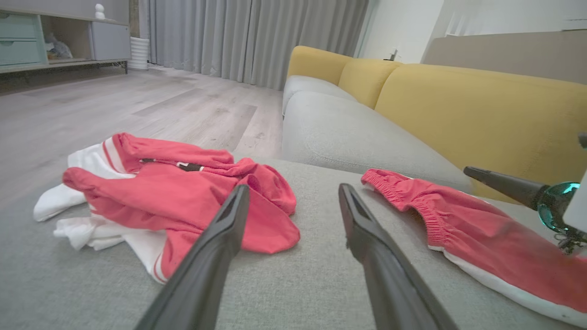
the surface at (451, 107) distance from lens ... 88.1cm.
the surface at (167, 125) distance from lens ... 139.8cm.
the surface at (484, 76) distance from lens ... 80.3cm.
the surface at (54, 313) distance from lens ... 14.0cm.
the surface at (288, 79) distance from lens ... 244.0cm.
the surface at (159, 264) distance from lens ... 16.6cm.
